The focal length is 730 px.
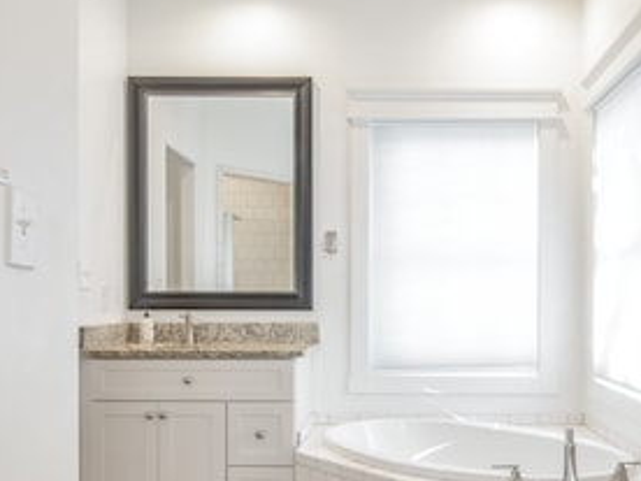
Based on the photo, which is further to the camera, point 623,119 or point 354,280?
point 354,280

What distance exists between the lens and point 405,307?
11.7ft

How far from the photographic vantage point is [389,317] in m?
3.57

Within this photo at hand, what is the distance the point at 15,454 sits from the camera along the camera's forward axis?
1070 millimetres

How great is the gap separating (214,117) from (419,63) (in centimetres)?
104

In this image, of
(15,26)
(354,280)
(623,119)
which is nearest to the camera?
(15,26)

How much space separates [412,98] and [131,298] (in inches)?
66.9

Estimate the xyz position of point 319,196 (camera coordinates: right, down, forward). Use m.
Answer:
(0.00, -0.21, 3.61)

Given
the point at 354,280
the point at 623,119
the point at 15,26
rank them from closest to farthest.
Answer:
the point at 15,26 < the point at 623,119 < the point at 354,280

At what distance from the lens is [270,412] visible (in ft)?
10.1

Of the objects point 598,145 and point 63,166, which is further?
point 598,145

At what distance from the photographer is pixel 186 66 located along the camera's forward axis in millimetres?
3723

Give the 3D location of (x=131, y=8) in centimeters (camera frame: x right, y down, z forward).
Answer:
(-93, -114, 377)

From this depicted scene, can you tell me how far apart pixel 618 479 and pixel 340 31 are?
2.44 metres

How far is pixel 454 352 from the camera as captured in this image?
139 inches

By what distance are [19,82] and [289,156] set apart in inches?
98.4

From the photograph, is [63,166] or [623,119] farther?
[623,119]

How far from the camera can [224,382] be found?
10.2ft

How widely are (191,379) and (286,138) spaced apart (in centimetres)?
127

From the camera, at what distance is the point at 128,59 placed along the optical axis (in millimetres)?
3751

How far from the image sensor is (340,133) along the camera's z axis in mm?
3641

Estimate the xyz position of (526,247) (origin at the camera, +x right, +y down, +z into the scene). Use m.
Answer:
(1.01, 0.04, 3.54)

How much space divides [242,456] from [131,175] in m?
1.51
